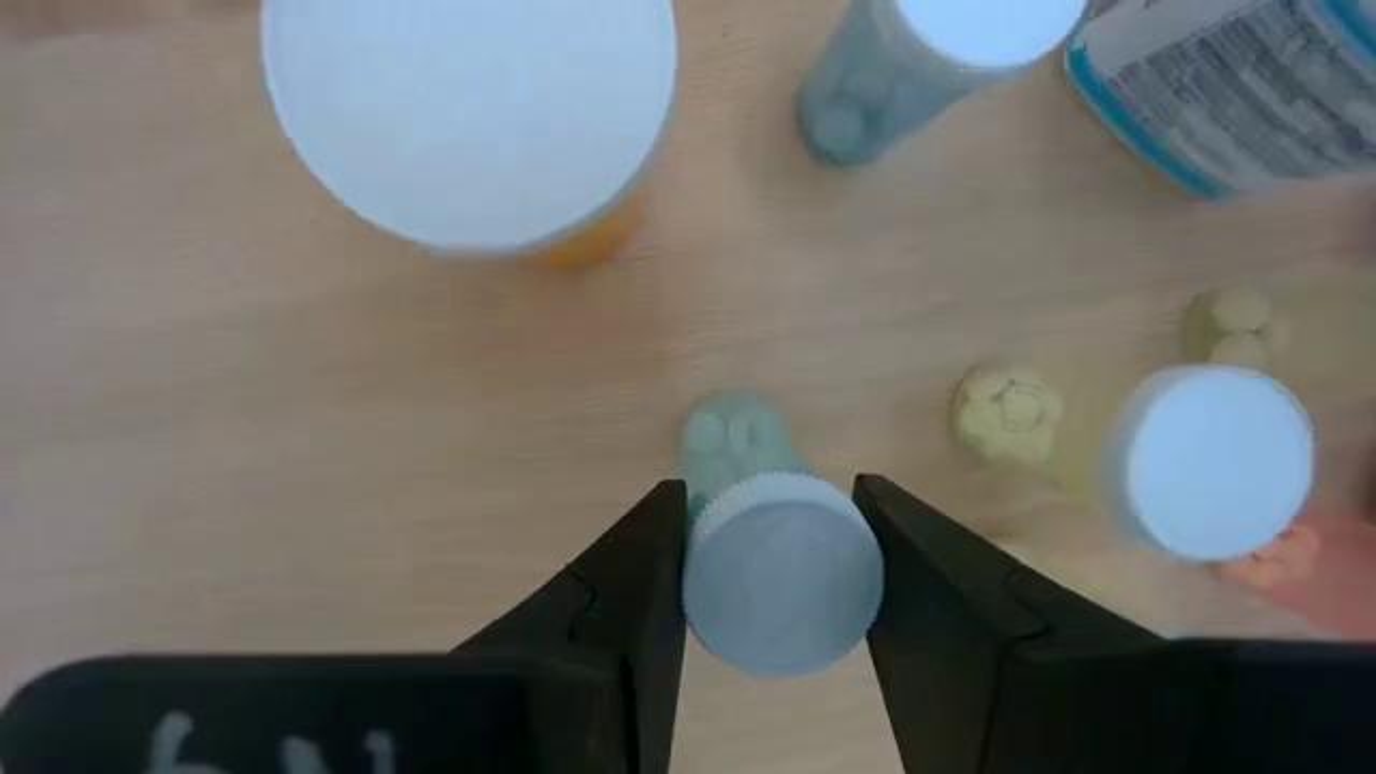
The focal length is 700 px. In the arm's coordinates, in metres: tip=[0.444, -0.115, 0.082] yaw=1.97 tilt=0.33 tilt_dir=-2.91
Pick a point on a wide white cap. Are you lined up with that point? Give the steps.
Wide white cap: at (785, 560)
Where the gripper would land: (762, 510)
Error right in the image ≈ -0.001 m
Error up in the image ≈ -0.001 m
Image right, in the arm's axes = (cos(yaw), sin(yaw)) = (cos(1.97), sin(1.97)) = (-0.389, 0.921)
Image up, in the arm's axes = (-sin(yaw), cos(yaw)) = (-0.921, -0.389)
Move = error right × image right + error up × image up = -0.001 × (-0.389, 0.921) + (-0.001) × (-0.921, -0.389) = (0.001, -0.001) m
New position = tip + move = (0.444, -0.115) + (0.001, -0.001) = (0.445, -0.116) m
Distance to move = √(0.001² + (-0.001)²) = 0.001 m
Lined up (within 0.02 m)? 0.001 < 0.02, so yes
